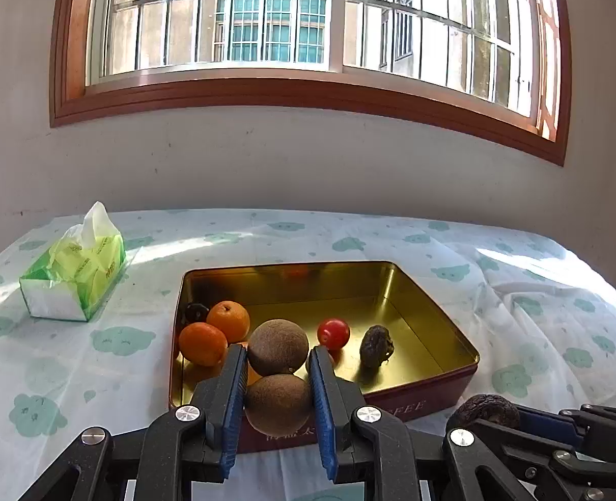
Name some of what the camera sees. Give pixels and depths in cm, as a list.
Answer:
- green tissue pack [77, 277]: 26.4 cm
- red TOFFEE tin [448, 330]: 25.8 cm
- tablecloth [21, 376]: 18.1 cm
- red tomato [334, 334]: 27.5 cm

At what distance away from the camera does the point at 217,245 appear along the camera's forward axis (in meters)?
0.470

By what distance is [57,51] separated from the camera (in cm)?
49.7

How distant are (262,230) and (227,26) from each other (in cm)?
68.3

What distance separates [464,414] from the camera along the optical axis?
0.374 ft

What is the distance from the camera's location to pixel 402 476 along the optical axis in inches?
2.15

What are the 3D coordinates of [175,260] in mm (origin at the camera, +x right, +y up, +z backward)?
(-186, -13, -416)

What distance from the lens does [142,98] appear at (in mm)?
606

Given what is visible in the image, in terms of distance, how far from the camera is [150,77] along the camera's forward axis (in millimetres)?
650

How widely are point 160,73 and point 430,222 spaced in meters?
0.770

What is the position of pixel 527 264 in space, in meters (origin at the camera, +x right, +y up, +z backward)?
(0.458, -0.019, -0.535)

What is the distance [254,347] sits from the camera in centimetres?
11.4

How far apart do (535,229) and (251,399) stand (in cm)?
108.2

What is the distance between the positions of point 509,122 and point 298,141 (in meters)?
0.609

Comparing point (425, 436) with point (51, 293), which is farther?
point (51, 293)

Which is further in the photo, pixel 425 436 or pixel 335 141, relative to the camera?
pixel 335 141

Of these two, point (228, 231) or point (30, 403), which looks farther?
point (228, 231)

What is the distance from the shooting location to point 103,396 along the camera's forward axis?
0.194 meters
